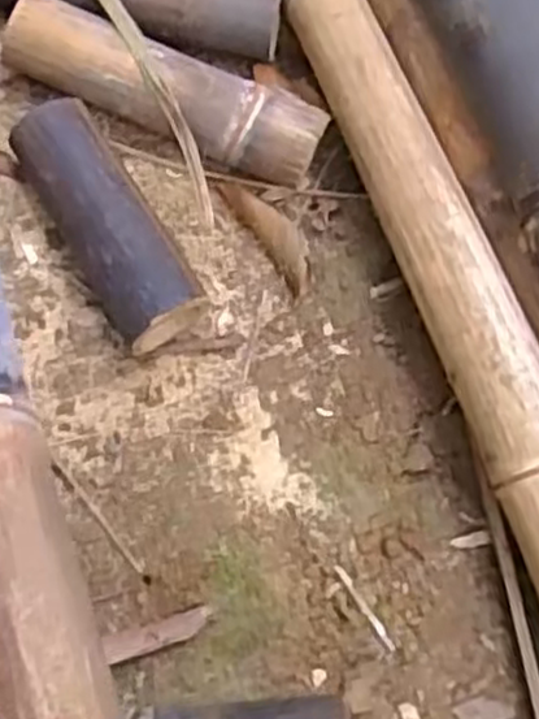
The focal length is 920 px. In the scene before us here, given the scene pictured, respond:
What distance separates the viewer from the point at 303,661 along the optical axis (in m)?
0.577

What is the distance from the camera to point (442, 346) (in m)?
0.604

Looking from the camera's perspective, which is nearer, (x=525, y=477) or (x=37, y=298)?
(x=525, y=477)

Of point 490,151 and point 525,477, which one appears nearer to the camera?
point 525,477

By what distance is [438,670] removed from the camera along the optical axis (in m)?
0.587

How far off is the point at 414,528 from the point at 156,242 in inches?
9.51

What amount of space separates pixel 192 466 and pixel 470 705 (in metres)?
0.205

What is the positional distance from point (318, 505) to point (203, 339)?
131 mm

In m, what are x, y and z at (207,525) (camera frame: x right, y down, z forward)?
(-0.040, 0.099, 0.593)

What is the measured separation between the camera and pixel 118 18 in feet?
2.117

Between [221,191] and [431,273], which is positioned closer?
[431,273]

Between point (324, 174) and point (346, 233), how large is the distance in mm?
63

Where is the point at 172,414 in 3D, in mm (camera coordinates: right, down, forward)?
(-66, 34, 622)

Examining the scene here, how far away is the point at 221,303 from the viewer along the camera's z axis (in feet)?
2.164

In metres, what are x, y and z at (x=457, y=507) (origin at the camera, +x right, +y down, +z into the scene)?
(0.116, 0.089, 0.627)

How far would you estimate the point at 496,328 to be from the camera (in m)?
0.581

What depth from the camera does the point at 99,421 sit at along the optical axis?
2.010 ft

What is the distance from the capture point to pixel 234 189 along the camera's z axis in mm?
676

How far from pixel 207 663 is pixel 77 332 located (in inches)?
8.62

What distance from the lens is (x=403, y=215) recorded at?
0.621 metres

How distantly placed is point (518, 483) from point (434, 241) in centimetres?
15.4
